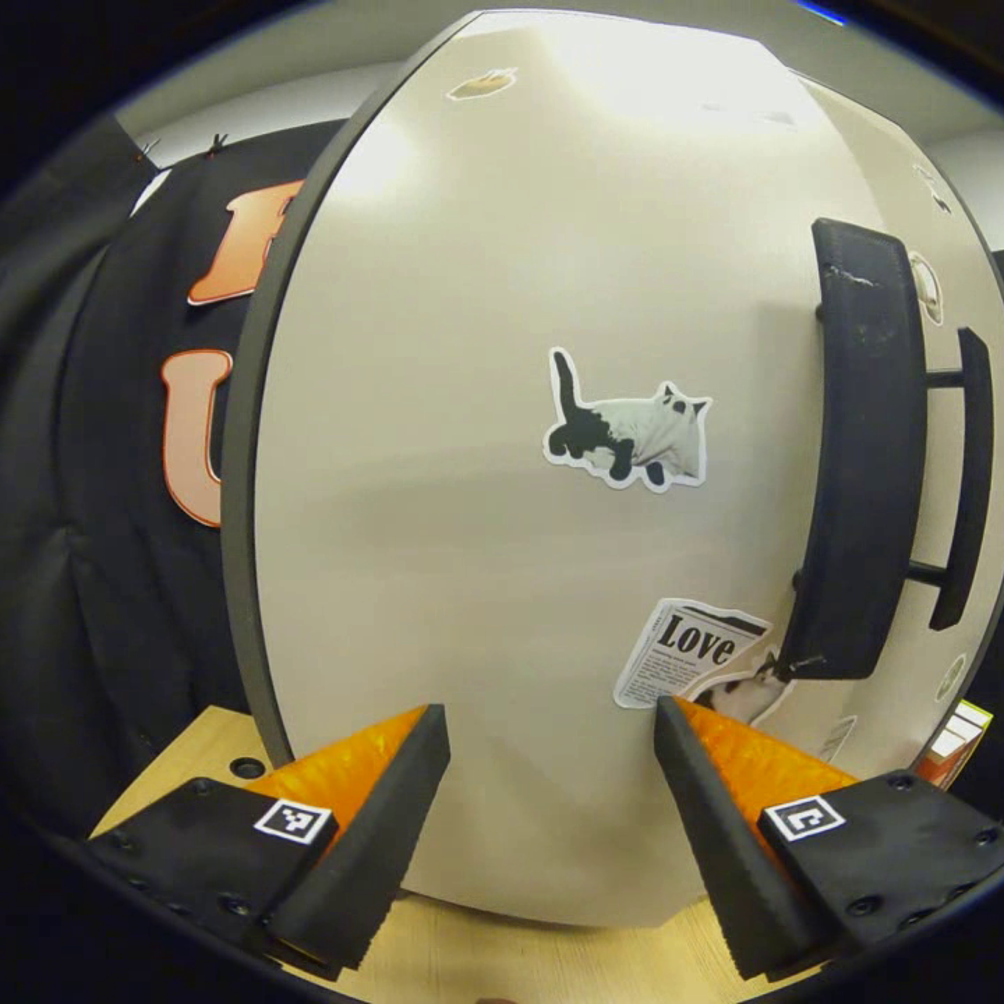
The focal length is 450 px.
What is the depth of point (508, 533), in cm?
15.7
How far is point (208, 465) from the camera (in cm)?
55.9
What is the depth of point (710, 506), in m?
0.149
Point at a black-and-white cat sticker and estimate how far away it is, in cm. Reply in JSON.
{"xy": [629, 437], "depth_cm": 14.9}
